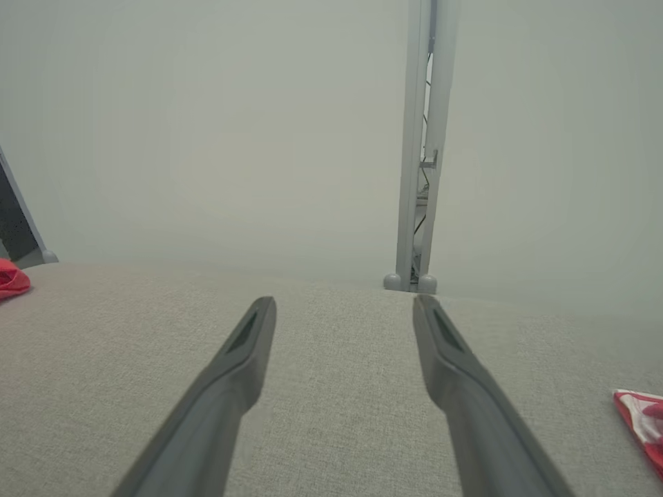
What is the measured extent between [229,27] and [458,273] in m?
0.64

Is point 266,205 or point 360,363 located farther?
point 266,205

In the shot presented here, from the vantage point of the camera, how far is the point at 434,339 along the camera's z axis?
8.3cm

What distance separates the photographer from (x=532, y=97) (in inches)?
21.92

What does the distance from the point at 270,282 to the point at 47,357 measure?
0.26 m

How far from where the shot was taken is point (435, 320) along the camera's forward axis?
0.296 ft

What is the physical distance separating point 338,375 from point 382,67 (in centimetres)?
52.2

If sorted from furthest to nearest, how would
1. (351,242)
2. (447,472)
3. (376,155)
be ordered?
(351,242), (376,155), (447,472)

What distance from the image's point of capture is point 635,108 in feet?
1.71

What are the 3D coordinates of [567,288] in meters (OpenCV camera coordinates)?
(0.477, 0.080, 0.666)

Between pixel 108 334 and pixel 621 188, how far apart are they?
0.80 m

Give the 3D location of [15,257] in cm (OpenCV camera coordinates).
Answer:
(-138.4, 3.7, 146.9)

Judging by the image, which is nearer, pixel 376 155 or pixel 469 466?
pixel 469 466

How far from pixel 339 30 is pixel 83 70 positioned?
1.740 ft

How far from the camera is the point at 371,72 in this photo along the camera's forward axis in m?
0.60

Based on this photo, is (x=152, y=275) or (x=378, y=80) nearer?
(x=152, y=275)

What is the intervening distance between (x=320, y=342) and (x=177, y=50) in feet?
2.05

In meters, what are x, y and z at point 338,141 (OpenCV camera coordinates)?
(0.013, -0.201, 0.662)

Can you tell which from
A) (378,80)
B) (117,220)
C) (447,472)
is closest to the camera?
(447,472)

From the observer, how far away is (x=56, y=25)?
681mm

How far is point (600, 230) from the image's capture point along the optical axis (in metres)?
0.61

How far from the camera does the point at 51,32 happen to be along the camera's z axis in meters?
0.69

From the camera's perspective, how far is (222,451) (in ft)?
0.21
